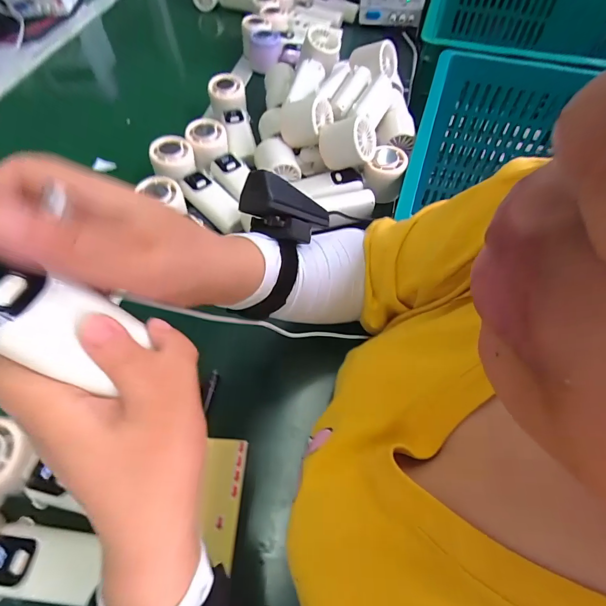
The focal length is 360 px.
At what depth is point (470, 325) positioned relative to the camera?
0.213 metres

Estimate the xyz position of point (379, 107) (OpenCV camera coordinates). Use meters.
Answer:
(0.106, -0.269, 0.491)

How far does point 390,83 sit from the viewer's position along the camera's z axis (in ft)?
1.742

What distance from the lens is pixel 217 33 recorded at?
2.886ft

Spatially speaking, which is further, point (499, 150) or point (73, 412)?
point (499, 150)

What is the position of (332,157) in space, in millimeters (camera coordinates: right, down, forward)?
(38, -186, 456)

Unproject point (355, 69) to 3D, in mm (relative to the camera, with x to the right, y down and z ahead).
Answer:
(74, -329, 503)

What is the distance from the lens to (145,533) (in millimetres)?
158

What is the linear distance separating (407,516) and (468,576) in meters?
0.038

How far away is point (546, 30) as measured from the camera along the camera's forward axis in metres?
0.825

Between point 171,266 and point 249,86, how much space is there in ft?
2.079

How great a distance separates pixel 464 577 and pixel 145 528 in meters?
0.142

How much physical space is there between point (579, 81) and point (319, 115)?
463 mm

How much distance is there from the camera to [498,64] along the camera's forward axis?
58.9 centimetres

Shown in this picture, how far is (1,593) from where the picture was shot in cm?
25.1

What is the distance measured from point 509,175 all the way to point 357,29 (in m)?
0.716

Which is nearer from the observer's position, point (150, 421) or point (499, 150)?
point (150, 421)

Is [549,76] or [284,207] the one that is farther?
[549,76]

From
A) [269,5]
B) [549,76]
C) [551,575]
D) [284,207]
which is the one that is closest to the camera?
[551,575]

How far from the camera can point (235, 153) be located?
1.652 ft

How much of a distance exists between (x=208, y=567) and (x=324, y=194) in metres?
0.390

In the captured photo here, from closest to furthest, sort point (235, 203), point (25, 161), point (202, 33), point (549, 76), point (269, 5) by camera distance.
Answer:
point (25, 161) → point (235, 203) → point (549, 76) → point (269, 5) → point (202, 33)

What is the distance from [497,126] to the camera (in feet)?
2.236
